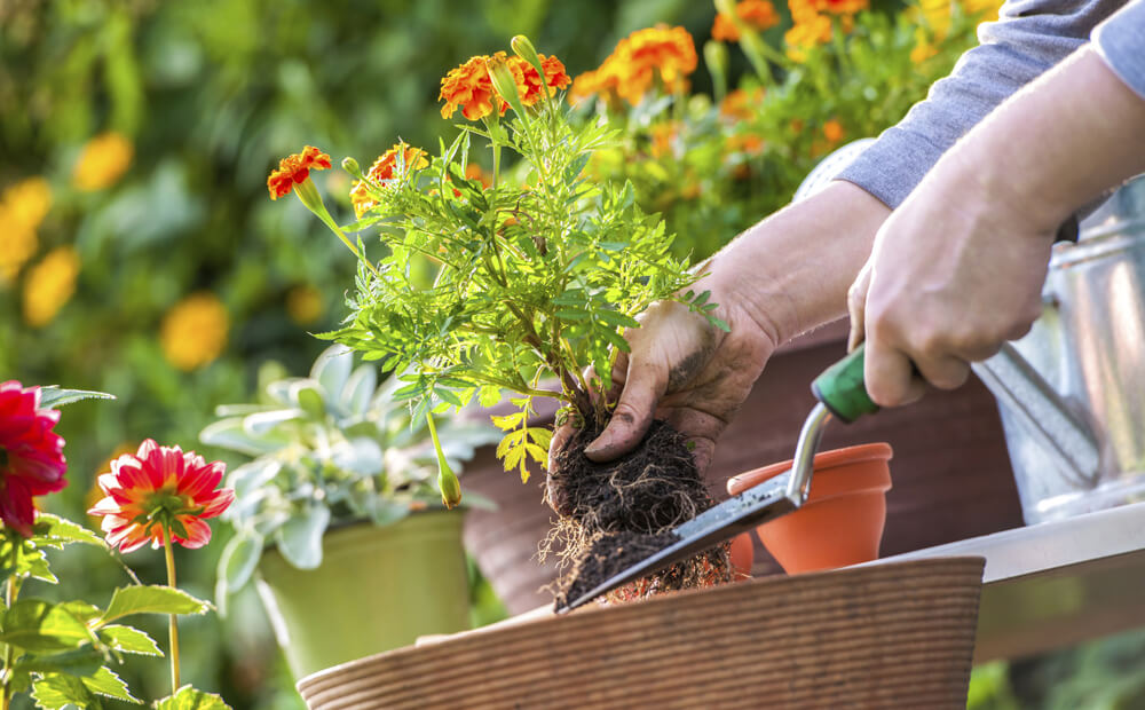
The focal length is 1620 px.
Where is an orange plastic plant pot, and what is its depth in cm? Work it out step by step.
Position in the image: (829, 510)
Edge pixels: (767, 549), (890, 471)
Apparent span = sqrt((890 - 767)**2 + (549 - 471)**2) = 146 px
Real span ~ 8.1 cm
Depth = focal length * real span / apparent span = 1620 * 8.1 / 146 = 89.9 cm
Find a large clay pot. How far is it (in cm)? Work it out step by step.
Position in the image: (764, 435)
Edge pixels: (466, 522), (1002, 440)
Apparent span = sqrt((1002 - 466)**2 + (522 - 440)**2) = 542 px
Real span ~ 37.5 cm
Depth = focal length * real span / apparent span = 1620 * 37.5 / 542 = 112.1 cm
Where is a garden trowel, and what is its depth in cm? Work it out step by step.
Position in the image: (765, 496)
Edge pixels: (559, 613), (866, 388)
Apparent span = sqrt((866 - 559)**2 + (613 - 388)**2) = 381 px
Real span ~ 17.9 cm
Depth = focal length * real span / apparent span = 1620 * 17.9 / 381 = 76.1 cm
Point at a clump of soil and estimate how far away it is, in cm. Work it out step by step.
Position in the image: (629, 515)
Edge pixels: (542, 545), (709, 497)
Apparent span = sqrt((709 - 542)**2 + (545 - 497)**2) = 174 px
Real span ~ 9.2 cm
Depth = focal length * real span / apparent span = 1620 * 9.2 / 174 = 85.7 cm
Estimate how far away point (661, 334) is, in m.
0.884
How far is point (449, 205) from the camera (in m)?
0.815
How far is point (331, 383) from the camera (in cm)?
144.0
